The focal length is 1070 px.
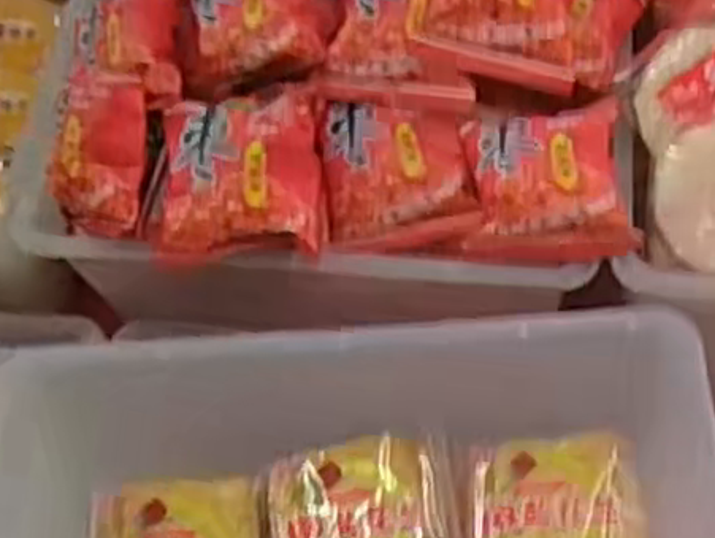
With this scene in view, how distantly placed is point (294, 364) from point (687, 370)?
165mm

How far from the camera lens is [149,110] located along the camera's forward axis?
21.47 inches

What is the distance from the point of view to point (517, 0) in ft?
1.76

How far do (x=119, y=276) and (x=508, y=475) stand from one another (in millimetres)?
247

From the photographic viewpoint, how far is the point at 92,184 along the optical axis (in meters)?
0.54

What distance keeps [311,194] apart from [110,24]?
0.15 meters

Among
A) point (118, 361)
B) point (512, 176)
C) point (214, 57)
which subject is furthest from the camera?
point (214, 57)

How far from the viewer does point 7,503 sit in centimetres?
42.2

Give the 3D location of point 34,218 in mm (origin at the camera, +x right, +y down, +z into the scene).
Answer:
(-168, -26, 578)

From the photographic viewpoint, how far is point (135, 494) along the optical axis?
49.2 cm

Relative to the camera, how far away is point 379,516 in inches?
18.56

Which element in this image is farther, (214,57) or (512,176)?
(214,57)

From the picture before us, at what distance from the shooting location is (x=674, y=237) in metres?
0.52

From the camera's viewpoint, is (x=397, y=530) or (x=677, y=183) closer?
(x=397, y=530)

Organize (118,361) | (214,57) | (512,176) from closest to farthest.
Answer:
(118,361), (512,176), (214,57)

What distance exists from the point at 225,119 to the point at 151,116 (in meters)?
0.04

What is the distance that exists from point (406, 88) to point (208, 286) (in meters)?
0.15

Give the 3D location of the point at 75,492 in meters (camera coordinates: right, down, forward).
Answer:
(-0.124, 0.099, 0.481)

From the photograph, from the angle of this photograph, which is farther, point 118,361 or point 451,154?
point 451,154

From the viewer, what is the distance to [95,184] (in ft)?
1.76

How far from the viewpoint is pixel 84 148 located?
0.54 metres

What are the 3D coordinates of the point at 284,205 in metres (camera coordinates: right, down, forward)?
(-0.034, -0.030, 0.519)
